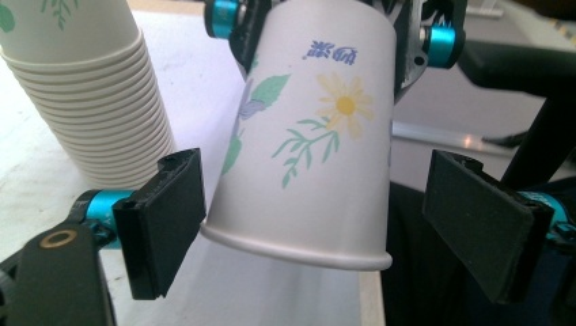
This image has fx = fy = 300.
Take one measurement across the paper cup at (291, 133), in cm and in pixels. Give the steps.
True size: about 5.2 cm
Edges: (234, 132), (389, 135)
Apparent size = sqrt((389 - 234)^2 + (135 - 132)^2) = 155 px
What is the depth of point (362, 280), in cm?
18.1
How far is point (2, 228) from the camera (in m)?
0.194
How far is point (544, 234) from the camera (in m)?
0.062
